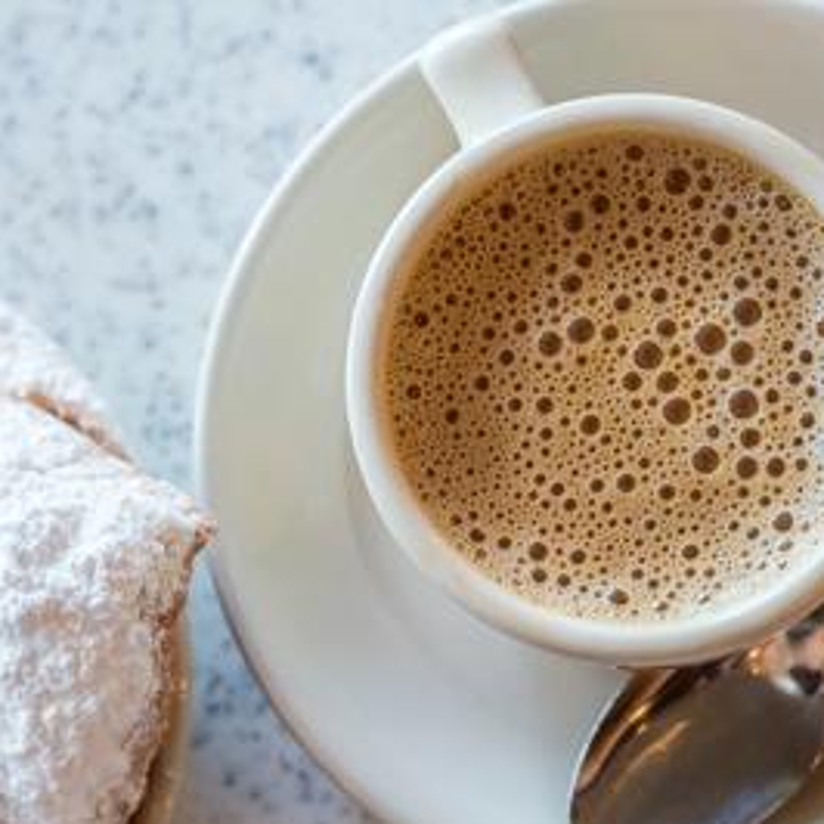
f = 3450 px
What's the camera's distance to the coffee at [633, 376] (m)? 0.53
